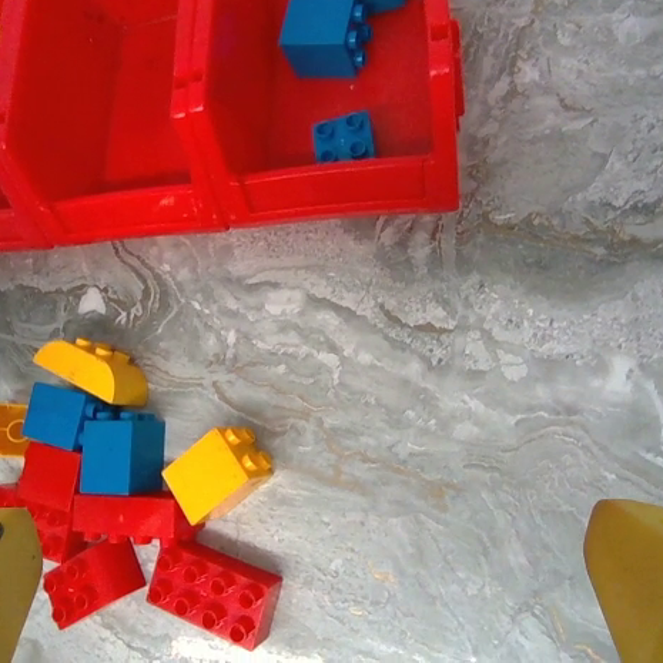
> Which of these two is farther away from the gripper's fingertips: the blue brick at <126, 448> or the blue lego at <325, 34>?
the blue lego
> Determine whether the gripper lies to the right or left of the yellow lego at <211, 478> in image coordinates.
right
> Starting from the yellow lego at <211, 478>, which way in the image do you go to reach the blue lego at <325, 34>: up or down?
up
